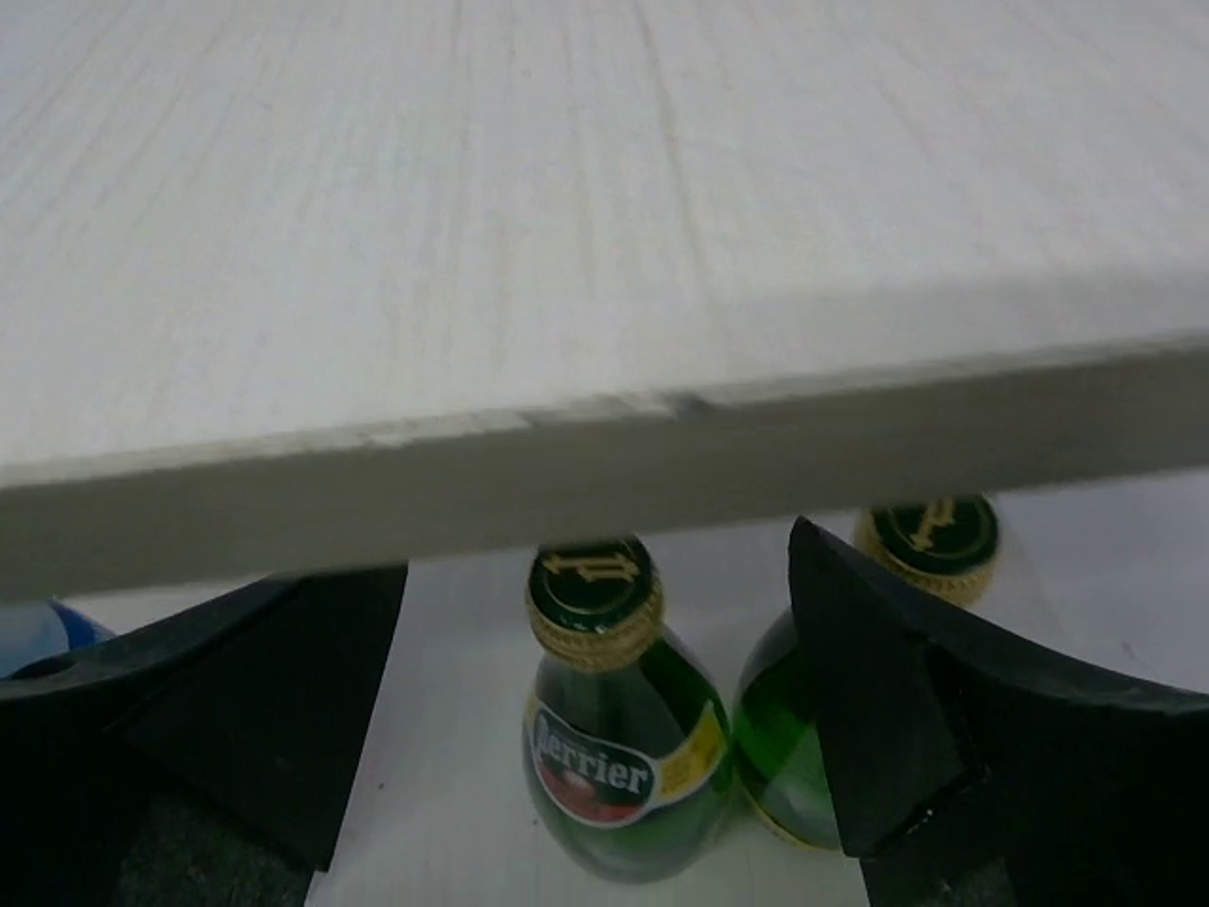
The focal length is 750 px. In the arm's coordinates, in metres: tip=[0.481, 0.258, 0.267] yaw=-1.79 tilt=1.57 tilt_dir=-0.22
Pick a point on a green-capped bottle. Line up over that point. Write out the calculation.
Green-capped bottle: pixel (628, 760)
Going straight down, the gripper lands at: (593, 541)
Offset right in the image ≈ 0.000 m
Offset up in the image ≈ -0.025 m
Image right, in the arm's axes = (cos(yaw), sin(yaw)) = (cos(-1.79), sin(-1.79)) = (-0.217, -0.976)
Image up, in the arm's axes = (-sin(yaw), cos(yaw)) = (0.976, -0.217)
Move = offset right × image right + offset up × image up = 0.000 × (-0.217, -0.976) + (-0.025) × (0.976, -0.217) = (-0.024, 0.005) m
Target = tip + move = (0.481, 0.258) + (-0.024, 0.005) = (0.457, 0.263) m
Distance to move = √((-0.024)² + 0.005²) = 0.025 m
Lined up to begin with (within 0.02 m)? 0.025 ≥ 0.02, so no
